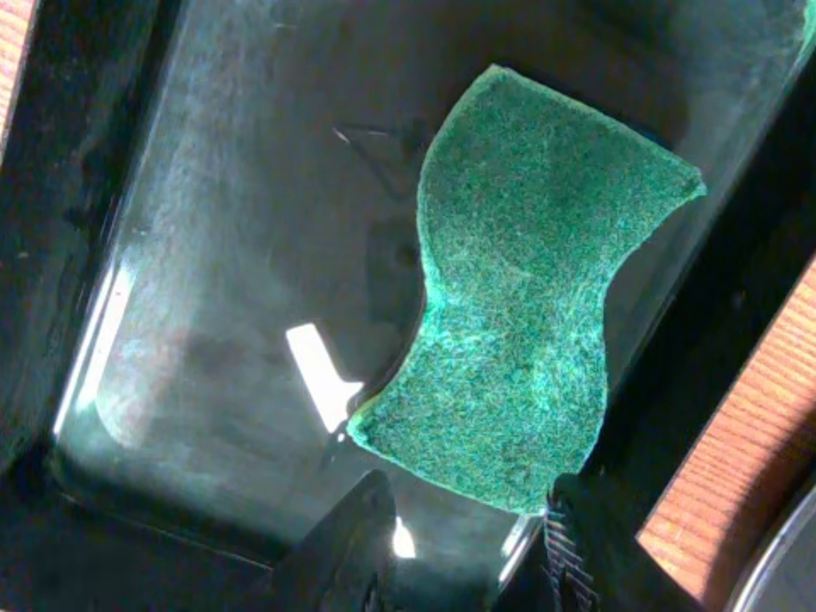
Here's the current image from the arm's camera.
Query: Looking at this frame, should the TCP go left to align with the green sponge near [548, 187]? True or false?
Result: false
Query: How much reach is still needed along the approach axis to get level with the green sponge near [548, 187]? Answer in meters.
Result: 0.069
